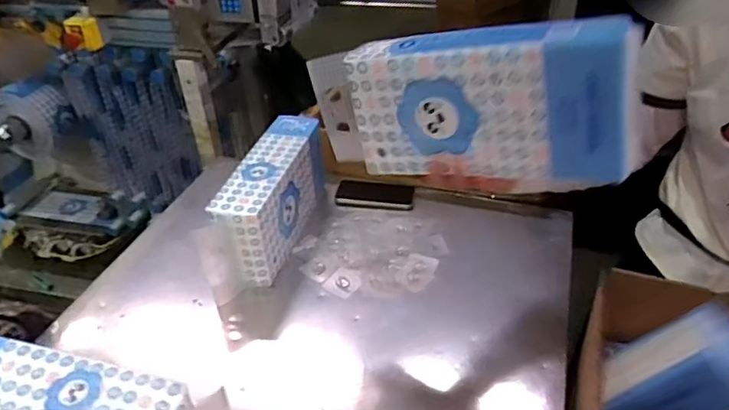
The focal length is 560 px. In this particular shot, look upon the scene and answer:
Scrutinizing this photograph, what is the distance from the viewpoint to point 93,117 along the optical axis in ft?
5.895

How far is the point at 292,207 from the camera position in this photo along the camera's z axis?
103.3cm

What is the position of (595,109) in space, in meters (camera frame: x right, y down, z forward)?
(0.238, -0.099, 0.577)

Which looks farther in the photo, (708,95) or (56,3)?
(56,3)

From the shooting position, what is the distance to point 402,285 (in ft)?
3.112

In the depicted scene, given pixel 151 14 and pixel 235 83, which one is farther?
pixel 235 83

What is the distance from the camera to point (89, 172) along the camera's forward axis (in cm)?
223.0

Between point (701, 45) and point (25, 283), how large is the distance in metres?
1.978

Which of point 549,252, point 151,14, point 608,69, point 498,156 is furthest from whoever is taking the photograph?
point 151,14

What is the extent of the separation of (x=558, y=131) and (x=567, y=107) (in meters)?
0.032

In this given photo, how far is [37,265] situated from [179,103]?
987mm

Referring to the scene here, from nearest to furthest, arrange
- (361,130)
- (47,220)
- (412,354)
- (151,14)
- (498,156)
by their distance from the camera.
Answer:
(498,156) < (361,130) < (412,354) < (151,14) < (47,220)

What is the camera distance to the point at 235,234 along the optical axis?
2.971 feet

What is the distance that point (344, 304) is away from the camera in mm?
954

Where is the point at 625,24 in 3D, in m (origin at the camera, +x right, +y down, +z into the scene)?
(0.257, -0.177, 0.551)

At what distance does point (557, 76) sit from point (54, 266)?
2061mm

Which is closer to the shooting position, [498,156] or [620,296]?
[498,156]

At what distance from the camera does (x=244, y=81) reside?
183.2cm

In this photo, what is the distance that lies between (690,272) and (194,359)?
2.707 feet

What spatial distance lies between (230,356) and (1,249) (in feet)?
5.405

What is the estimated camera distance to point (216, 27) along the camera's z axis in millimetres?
1560

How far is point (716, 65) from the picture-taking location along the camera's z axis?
0.672 meters

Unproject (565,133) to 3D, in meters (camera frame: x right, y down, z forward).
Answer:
(0.222, -0.079, 0.616)
